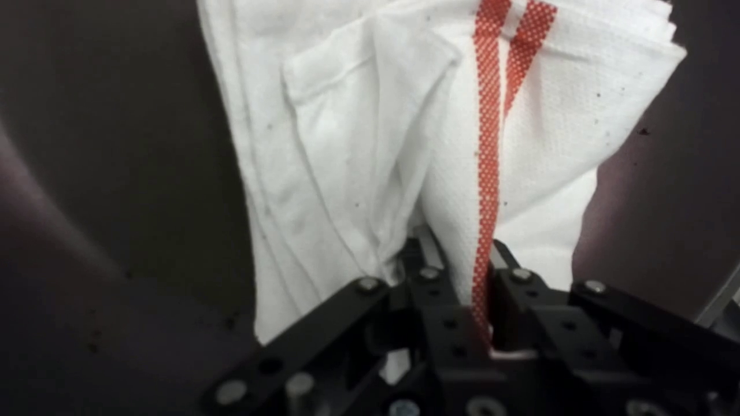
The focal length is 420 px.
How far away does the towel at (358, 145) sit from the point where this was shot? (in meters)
~0.146 m

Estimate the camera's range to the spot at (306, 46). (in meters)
~0.140 m

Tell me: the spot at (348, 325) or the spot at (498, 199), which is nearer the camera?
the spot at (348, 325)

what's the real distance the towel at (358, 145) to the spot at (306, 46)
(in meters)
~0.037 m

